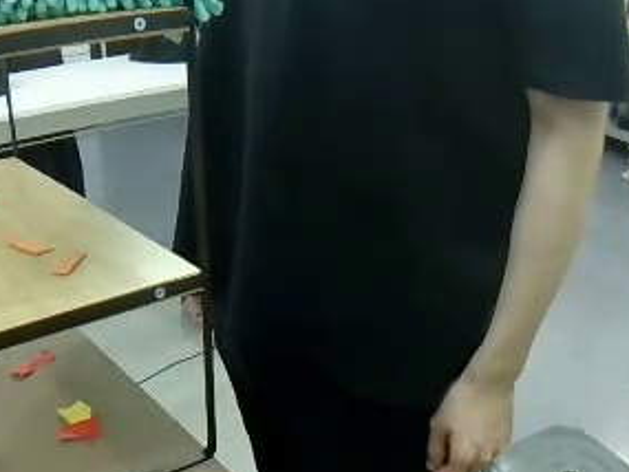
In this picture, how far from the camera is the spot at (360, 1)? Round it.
roughly 59 cm
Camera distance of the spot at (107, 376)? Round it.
roughly 72 cm
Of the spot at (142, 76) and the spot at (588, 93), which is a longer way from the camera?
the spot at (142, 76)
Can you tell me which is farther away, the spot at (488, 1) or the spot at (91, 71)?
the spot at (91, 71)
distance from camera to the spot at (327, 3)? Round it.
roughly 60 cm
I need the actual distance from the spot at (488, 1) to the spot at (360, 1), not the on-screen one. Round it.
roughly 10 cm
